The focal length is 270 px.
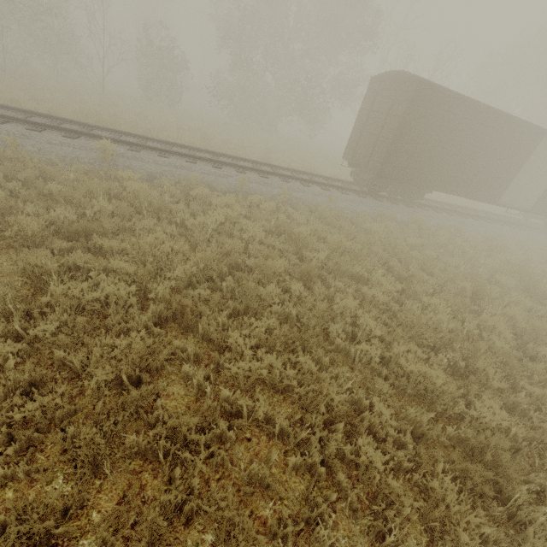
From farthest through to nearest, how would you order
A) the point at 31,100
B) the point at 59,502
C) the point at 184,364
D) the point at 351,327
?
the point at 31,100
the point at 351,327
the point at 184,364
the point at 59,502

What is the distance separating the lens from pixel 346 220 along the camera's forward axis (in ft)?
33.3

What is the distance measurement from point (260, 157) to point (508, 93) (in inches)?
1358

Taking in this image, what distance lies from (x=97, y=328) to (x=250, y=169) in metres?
9.30

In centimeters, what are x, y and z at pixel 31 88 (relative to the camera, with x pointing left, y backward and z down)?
(1407, -1588, -1075)

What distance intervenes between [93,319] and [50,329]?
49cm

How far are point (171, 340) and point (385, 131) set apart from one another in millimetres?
12066

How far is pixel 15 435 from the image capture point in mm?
2654

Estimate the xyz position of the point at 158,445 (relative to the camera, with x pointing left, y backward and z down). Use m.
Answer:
(1.18, -2.81, 1.77)

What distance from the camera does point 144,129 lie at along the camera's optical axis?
15156 mm

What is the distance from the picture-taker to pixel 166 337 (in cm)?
434

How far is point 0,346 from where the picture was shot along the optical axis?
313 centimetres

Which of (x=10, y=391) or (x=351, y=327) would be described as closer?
(x=10, y=391)

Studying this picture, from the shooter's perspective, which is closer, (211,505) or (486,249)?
(211,505)

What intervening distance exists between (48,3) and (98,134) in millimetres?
15332

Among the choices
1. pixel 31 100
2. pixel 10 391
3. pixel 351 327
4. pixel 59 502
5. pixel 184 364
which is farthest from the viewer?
pixel 31 100

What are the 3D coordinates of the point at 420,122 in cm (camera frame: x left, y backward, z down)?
(-592, -1105, -609)

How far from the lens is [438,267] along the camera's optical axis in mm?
8938

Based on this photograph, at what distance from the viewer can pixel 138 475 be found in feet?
9.23

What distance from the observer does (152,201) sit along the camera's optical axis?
23.8ft

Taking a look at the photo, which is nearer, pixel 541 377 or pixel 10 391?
pixel 10 391

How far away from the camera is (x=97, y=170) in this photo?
855 cm

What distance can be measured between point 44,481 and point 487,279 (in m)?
12.4
